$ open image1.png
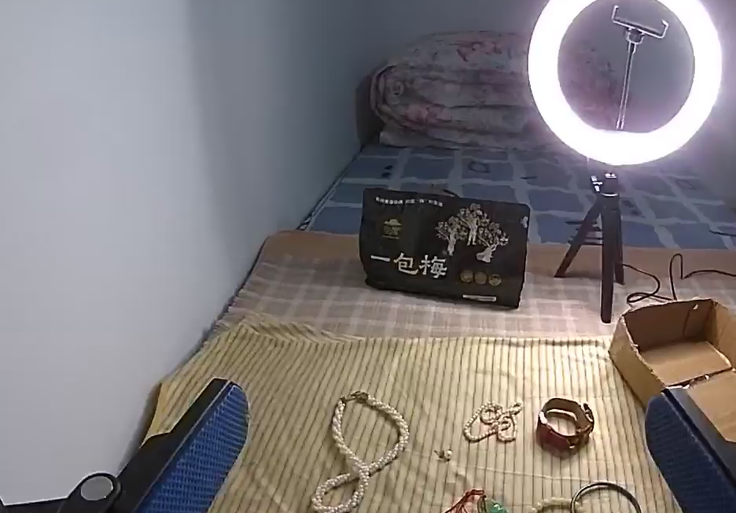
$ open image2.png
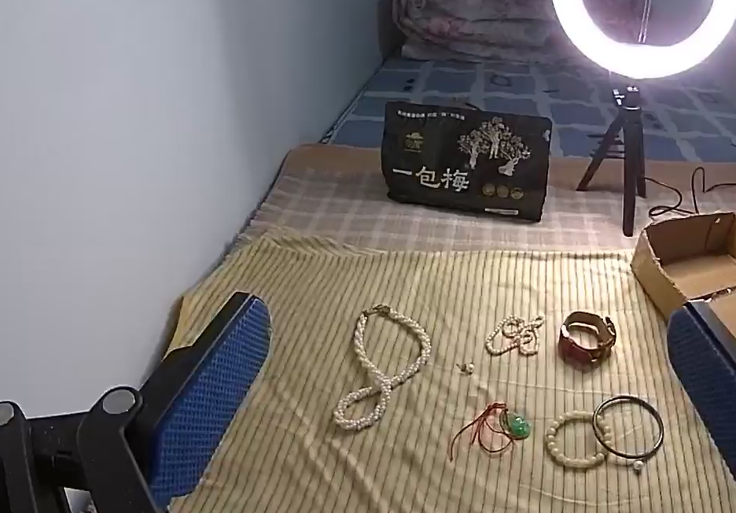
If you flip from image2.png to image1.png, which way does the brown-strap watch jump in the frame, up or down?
Down
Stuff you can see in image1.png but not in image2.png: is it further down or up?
Up
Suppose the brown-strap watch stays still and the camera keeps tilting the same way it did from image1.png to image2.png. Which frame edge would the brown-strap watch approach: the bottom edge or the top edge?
The top edge
